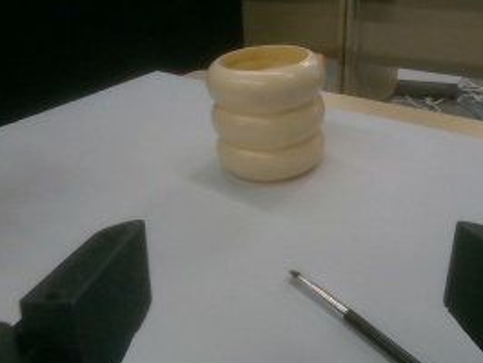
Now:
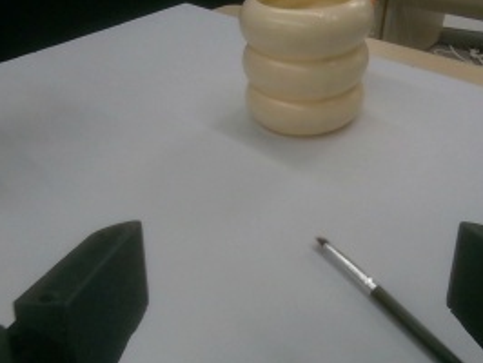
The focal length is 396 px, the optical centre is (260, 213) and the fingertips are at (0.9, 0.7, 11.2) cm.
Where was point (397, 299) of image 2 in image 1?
[369, 321]
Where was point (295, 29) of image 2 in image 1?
[256, 87]
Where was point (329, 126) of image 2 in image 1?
[295, 170]
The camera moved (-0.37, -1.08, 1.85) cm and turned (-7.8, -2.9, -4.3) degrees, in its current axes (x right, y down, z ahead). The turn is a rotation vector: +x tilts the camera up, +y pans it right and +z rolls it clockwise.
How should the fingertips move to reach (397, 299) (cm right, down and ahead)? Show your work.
In image 1: (369, 321)
Lens distortion: small
Without the rotation = (369, 321) rotated by (7.8, 2.9, 4.3) degrees = (381, 274)
Shift in y = 274 - 299 = -25 px
Pixels from centre = 274 - 213 = 61 px
Depth = (focal length * move down - pixels from centre * move ahead) / shift = (396 * (-1.08) - 61 * 1.85) / (-25) = (-427.68 - 112.85) / (-25) = -540.53 / (-25) = 21.6 cm
Right of the camera = (x - centre x) * depth / focal length = (397 - 260) * 21.6 / 396 = 7.5 cm
Down from the camera = (y - centre y) * depth / focal length = (299 - 213) * 21.6 / 396 = 4.7 cm
From the fingertips = (right, down, depth) - fingertips = (7.5, 4.7, 21.6) - (0.9, 0.7, 11.2) = (6.6, 4.0, 10.4) cm
Between the fingers? no
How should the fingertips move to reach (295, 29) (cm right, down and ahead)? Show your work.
In image 1: (256, 87)
Lens distortion: small
Without the rotation = (256, 87) rotated by (7.8, 2.9, 4.3) degrees = (289, 25)
Shift in x = 289 - 295 = -6 px, too small to triangulate
Depth by eye: about 27.4 cm
Right of the camera = (x - centre x) * depth / focal length = (295 - 260) * 27.4 / 396 = 2.4 cm
Down from the camera = (y - centre y) * depth / focal length = (29 - 213) * 27.4 / 396 = -12.7 cm
From the fingertips = (right, down, depth) - fingertips = (2.4, -12.7, 27.4) - (0.9, 0.7, 11.2) = (1.5, -13.4, 16.2) cm
Between the fingers? no
